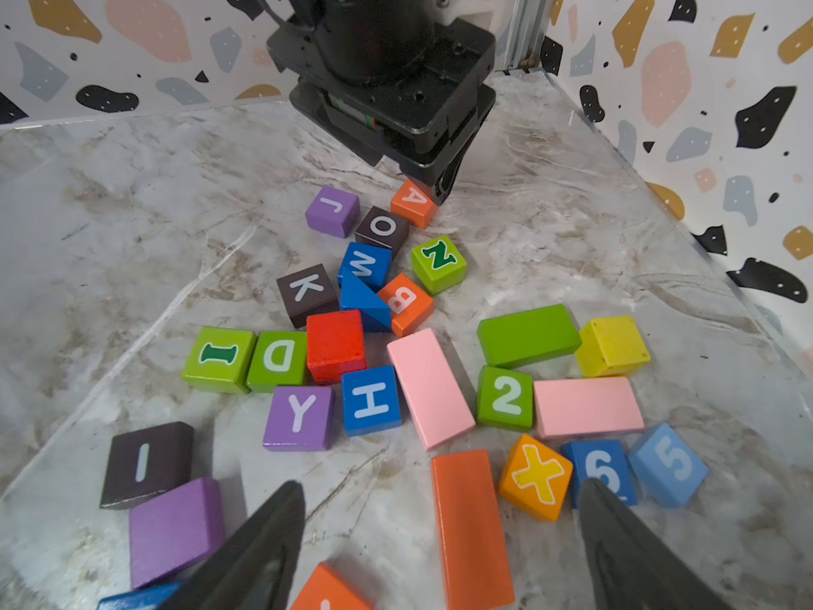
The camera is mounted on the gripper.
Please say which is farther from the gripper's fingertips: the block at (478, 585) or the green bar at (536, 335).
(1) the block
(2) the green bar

2

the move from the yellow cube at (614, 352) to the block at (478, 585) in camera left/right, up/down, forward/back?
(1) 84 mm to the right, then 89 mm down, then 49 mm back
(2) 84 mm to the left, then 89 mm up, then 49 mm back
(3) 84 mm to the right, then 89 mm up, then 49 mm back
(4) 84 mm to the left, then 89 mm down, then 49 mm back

4

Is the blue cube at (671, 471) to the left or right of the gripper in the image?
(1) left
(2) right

2

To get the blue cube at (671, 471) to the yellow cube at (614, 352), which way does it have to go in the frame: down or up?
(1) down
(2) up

2

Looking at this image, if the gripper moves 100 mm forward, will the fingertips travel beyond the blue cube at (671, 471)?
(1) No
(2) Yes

2

